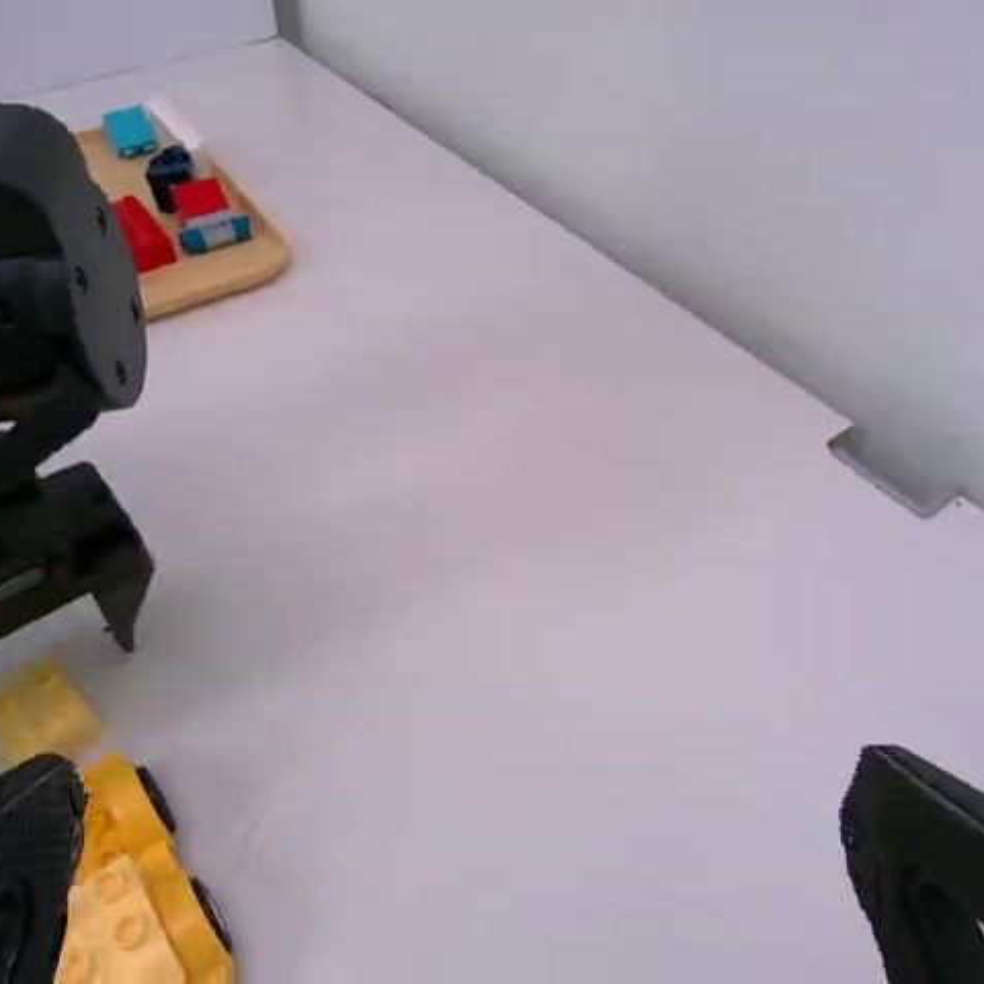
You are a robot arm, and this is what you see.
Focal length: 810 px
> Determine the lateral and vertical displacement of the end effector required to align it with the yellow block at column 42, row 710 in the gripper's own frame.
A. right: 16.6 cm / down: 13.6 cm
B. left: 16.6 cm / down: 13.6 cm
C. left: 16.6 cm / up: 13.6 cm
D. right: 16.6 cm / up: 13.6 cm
B
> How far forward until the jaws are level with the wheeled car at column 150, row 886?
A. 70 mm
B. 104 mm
B
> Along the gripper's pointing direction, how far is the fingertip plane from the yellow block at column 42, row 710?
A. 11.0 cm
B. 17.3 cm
B
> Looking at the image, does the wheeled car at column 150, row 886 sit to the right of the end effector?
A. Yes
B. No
B
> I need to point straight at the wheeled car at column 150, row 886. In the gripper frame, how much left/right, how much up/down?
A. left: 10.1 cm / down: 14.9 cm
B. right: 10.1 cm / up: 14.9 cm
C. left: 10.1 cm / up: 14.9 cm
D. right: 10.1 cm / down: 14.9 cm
A
